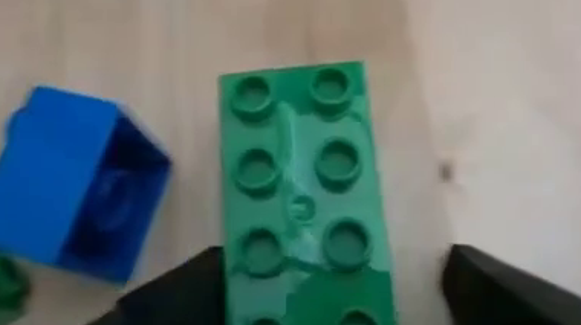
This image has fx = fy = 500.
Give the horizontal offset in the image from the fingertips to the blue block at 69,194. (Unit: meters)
left 0.045 meters

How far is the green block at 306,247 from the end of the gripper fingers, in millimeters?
about 38 millimeters

